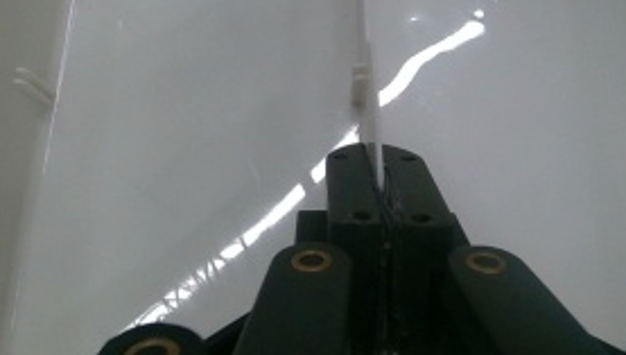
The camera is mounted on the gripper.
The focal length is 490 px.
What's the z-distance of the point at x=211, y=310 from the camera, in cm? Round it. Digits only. 12
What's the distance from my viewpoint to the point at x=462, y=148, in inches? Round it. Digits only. 5
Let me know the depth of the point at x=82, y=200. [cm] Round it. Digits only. 13
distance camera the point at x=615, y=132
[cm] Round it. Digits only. 12
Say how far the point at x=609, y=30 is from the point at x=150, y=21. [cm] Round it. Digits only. 13
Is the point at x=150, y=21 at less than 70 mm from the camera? No.
